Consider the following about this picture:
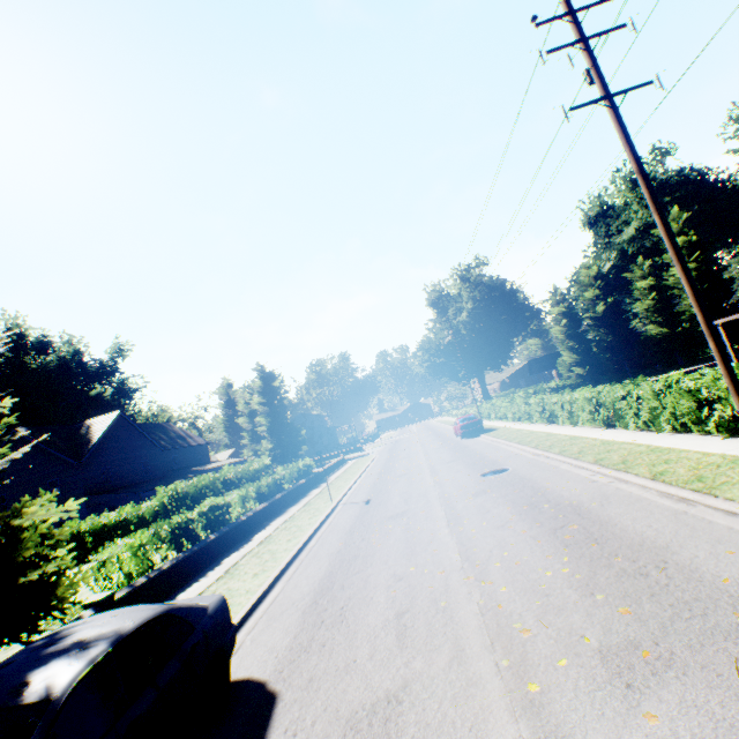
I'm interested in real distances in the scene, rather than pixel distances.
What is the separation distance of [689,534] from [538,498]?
12.7 ft

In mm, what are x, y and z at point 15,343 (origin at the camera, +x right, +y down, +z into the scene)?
(-44389, -3259, 46344)

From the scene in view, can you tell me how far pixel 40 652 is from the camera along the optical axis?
3740 mm

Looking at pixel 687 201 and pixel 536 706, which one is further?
pixel 687 201

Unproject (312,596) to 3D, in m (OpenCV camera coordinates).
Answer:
(-1.16, 4.59, 7.47)

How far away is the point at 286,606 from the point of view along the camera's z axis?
7336 mm

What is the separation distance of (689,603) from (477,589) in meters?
2.68

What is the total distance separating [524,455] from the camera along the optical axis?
15500 millimetres

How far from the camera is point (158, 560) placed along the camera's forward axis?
51.4 ft

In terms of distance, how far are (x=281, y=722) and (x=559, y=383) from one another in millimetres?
44882

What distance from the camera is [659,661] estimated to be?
3576mm

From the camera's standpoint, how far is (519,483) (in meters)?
11.4

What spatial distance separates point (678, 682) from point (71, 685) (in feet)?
17.5

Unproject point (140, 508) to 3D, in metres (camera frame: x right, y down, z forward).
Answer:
(-14.13, 8.58, 22.78)

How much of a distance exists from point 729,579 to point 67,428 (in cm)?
4632

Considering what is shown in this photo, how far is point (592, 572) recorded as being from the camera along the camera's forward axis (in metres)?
5.42

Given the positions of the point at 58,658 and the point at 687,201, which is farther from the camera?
the point at 687,201

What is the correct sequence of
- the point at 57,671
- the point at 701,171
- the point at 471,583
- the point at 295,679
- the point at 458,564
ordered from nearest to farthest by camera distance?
the point at 57,671 → the point at 295,679 → the point at 471,583 → the point at 458,564 → the point at 701,171

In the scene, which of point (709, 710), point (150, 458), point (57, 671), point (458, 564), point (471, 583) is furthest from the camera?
point (150, 458)

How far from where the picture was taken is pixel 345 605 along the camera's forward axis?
6.63 meters

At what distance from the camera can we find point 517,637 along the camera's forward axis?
4.48 metres

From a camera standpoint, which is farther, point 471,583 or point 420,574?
point 420,574

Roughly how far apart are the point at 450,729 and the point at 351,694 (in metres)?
1.36
